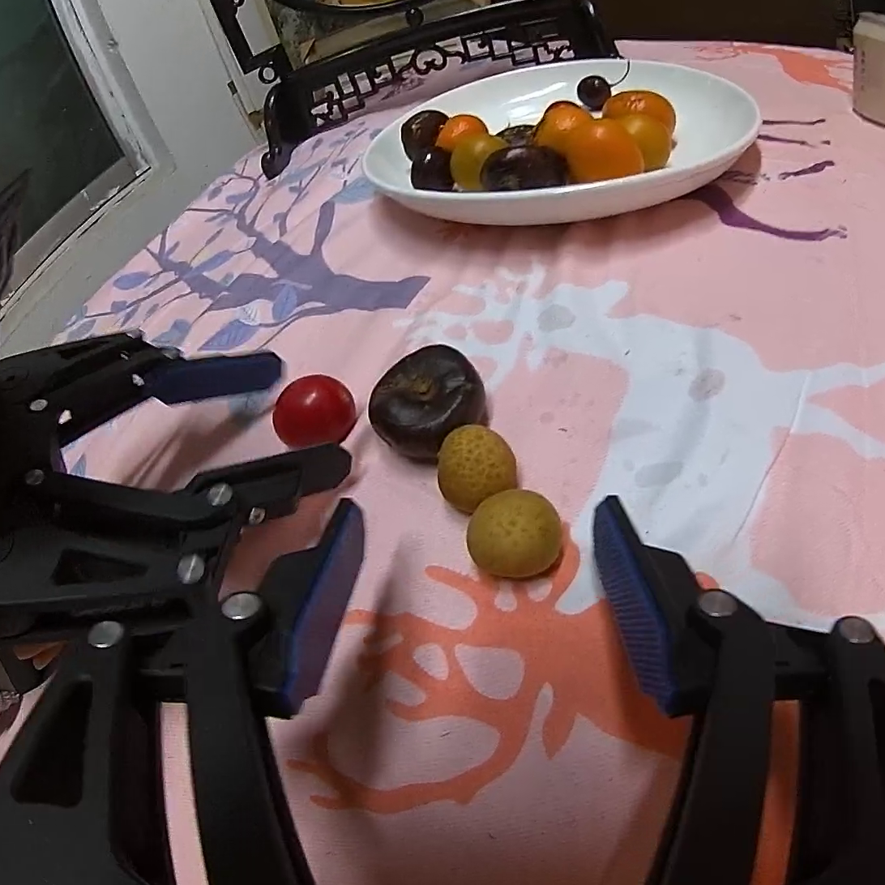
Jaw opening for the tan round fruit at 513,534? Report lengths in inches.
1.0
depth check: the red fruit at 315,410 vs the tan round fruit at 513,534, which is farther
red fruit
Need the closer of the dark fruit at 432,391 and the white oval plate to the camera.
dark fruit
